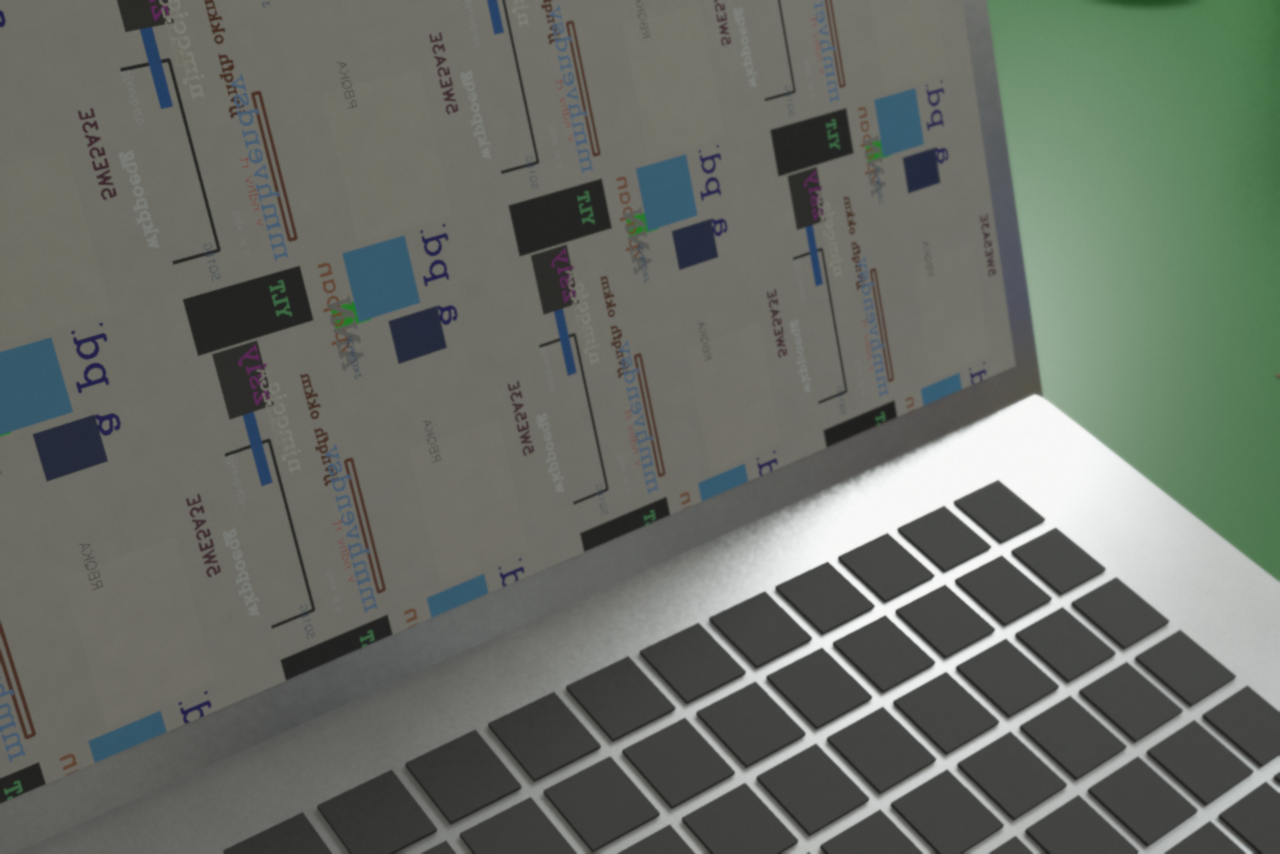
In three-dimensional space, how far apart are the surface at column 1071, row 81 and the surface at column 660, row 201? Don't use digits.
Two hundred ninety-five millimetres
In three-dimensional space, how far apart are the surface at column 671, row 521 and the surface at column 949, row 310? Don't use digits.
Ninety-six millimetres
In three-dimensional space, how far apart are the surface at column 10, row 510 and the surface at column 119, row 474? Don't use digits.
Twenty millimetres
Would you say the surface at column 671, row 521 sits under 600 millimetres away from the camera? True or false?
True
